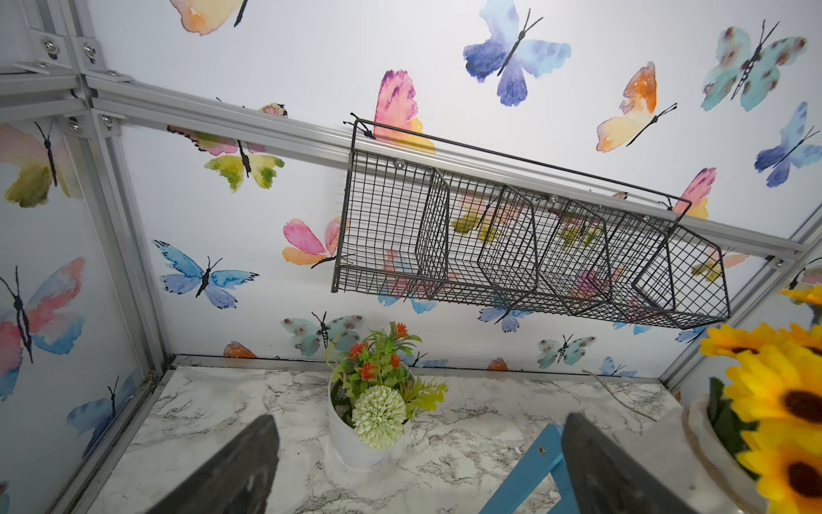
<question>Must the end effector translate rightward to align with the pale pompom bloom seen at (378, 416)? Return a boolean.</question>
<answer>false</answer>
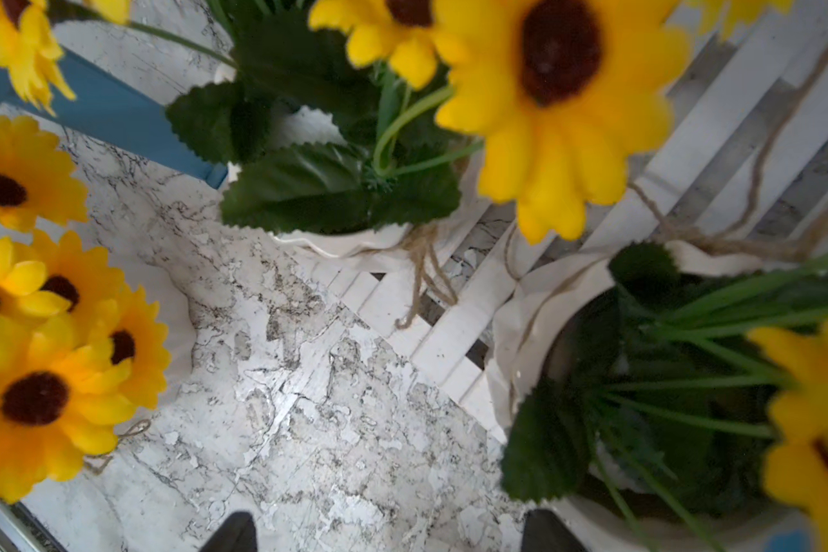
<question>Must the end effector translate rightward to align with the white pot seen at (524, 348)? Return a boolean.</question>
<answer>true</answer>
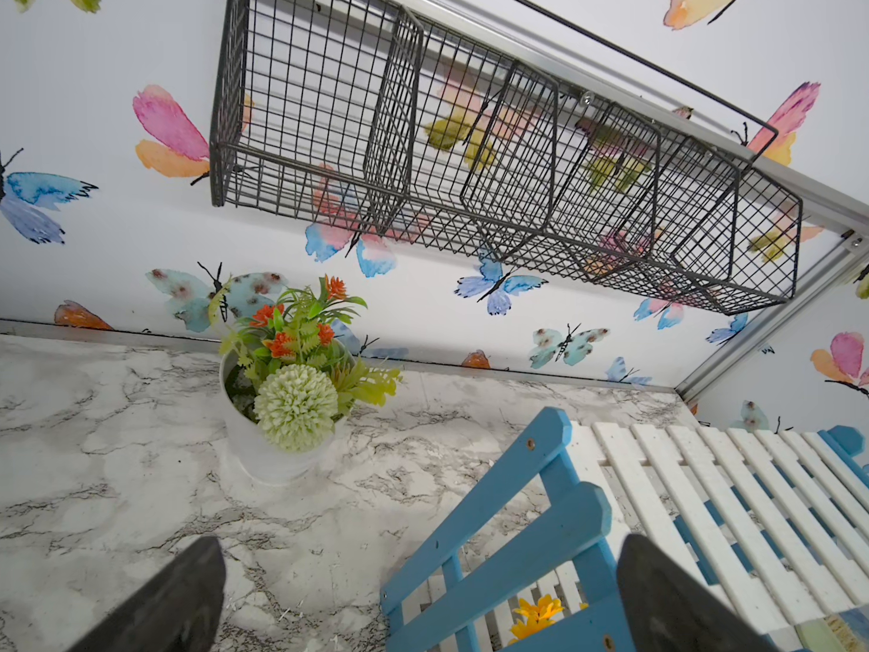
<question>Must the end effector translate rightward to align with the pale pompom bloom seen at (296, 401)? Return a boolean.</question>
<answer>false</answer>
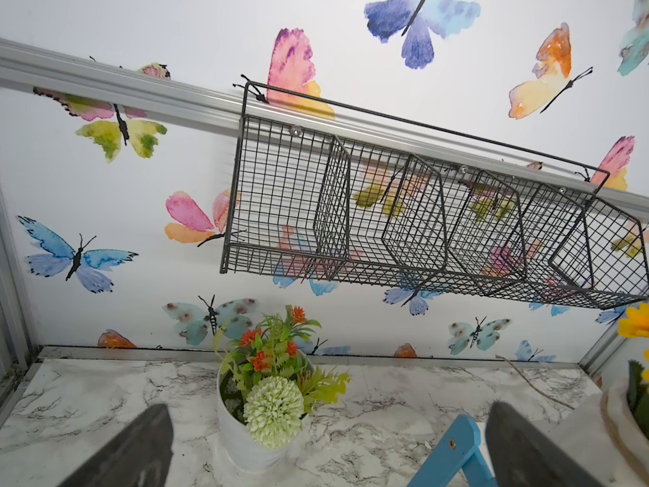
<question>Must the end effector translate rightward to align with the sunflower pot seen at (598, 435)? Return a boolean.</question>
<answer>true</answer>
